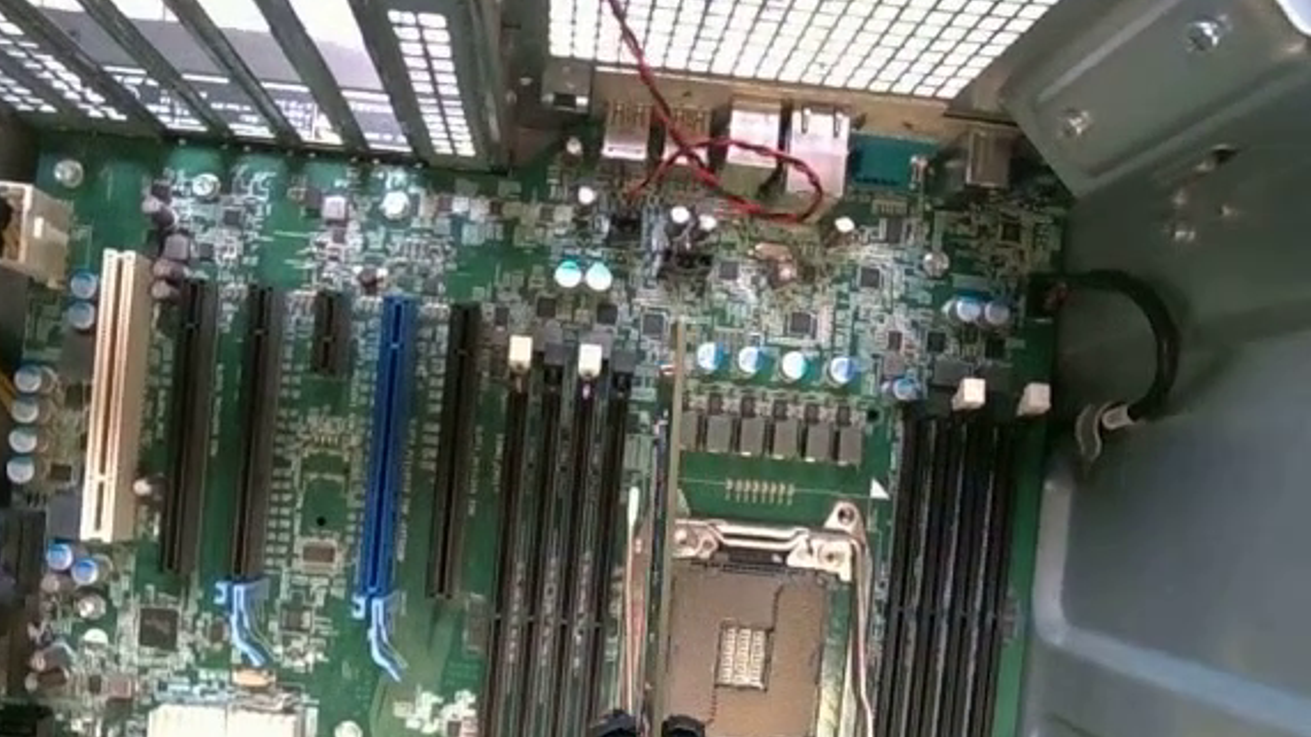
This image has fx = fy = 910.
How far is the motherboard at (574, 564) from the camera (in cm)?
28.1
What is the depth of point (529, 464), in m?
0.280
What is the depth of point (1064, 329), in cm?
28.2
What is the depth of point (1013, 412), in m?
0.276
